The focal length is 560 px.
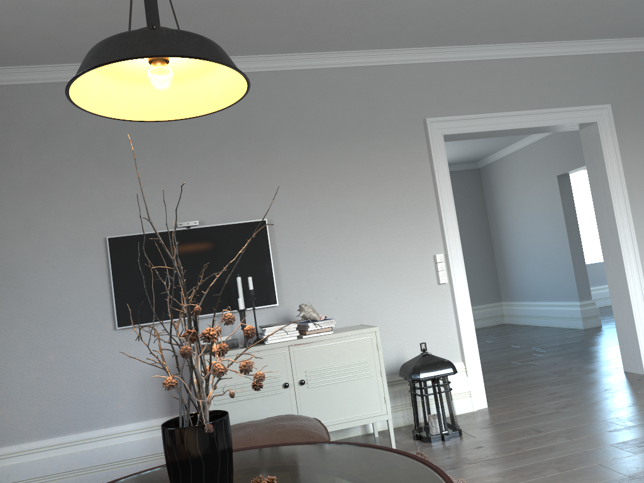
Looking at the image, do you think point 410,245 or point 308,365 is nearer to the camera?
point 308,365

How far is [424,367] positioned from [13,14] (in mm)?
3104

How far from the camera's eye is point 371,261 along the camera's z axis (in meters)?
4.06

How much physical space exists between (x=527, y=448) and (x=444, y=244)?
1567mm

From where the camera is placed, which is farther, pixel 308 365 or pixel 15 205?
pixel 15 205

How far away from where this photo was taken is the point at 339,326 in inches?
156

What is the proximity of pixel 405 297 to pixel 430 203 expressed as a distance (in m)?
0.74

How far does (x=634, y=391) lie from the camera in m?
3.97

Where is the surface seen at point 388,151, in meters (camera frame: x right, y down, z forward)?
(0.50, -0.65, 4.19)

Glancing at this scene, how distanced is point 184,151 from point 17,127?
3.50 ft

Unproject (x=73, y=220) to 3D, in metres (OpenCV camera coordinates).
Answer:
(-1.63, -0.11, 3.66)

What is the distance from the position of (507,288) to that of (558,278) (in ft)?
4.57

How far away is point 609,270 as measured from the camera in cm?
466

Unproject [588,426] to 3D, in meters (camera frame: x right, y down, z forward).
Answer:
(1.59, 1.13, 3.34)

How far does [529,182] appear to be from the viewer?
26.9 feet

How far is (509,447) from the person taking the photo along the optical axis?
10.4 ft

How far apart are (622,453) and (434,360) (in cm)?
112

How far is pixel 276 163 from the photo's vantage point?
399 cm

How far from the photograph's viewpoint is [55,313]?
3.57m

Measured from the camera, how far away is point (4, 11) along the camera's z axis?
2967 mm

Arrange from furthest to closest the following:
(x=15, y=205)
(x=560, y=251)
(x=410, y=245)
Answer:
(x=560, y=251)
(x=410, y=245)
(x=15, y=205)

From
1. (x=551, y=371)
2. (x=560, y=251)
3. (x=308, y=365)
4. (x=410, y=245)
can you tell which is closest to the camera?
(x=308, y=365)

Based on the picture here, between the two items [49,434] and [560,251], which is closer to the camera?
[49,434]
